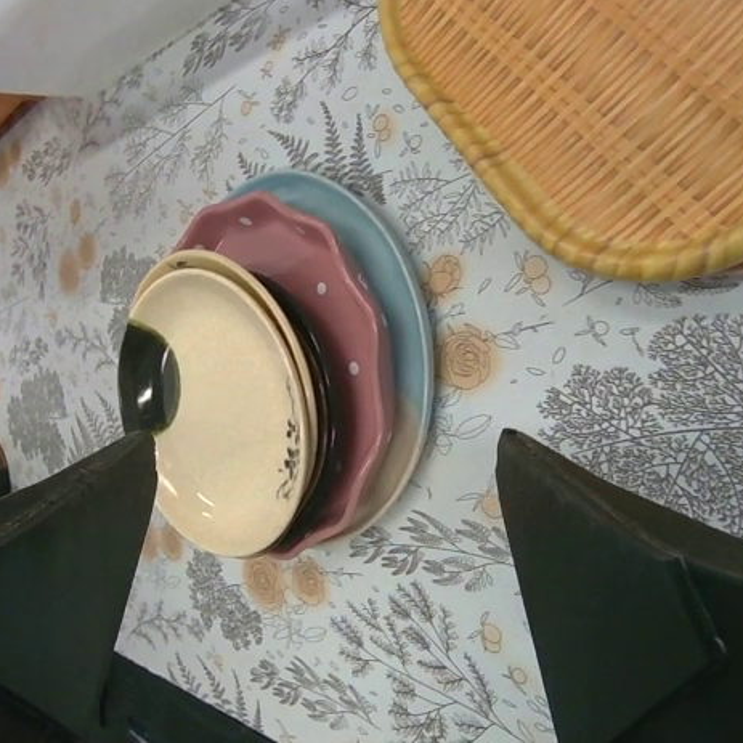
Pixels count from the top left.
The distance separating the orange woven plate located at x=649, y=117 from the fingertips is 157 millimeters.
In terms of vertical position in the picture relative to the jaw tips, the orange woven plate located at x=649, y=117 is further up.
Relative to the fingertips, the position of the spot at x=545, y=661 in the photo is lower.
